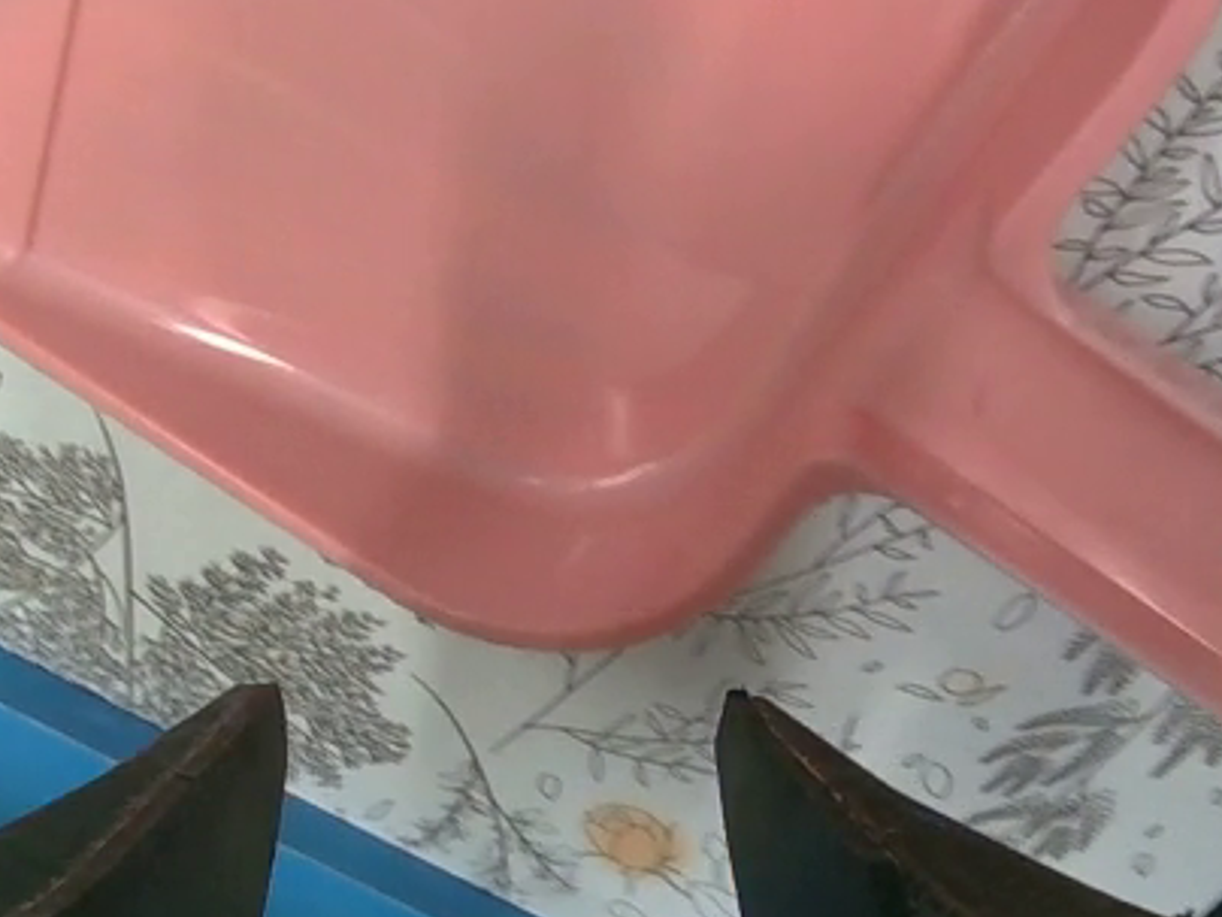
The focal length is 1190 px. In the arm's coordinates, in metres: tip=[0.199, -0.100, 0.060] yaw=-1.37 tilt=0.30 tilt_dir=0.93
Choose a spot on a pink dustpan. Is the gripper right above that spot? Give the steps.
Pink dustpan: pixel (567, 201)
Going straight down, the gripper lands at: (554, 543)
Error right in the image ≈ -0.001 m
Error up in the image ≈ 0.049 m
Image right, in the arm's axes = (cos(yaw), sin(yaw)) = (cos(-1.37), sin(-1.37)) = (0.199, -0.980)
Image up, in the arm's axes = (-sin(yaw), cos(yaw)) = (0.980, 0.199)
Move = error right × image right + error up × image up = -0.001 × (0.199, -0.980) + 0.049 × (0.980, 0.199) = (0.048, 0.011) m
Target = tip + move = (0.199, -0.100) + (0.048, 0.011) = (0.247, -0.089) m
Distance to move = √(0.048² + 0.011²) = 0.049 m
Lined up (within 0.02 m)? 0.049 ≥ 0.02, so no
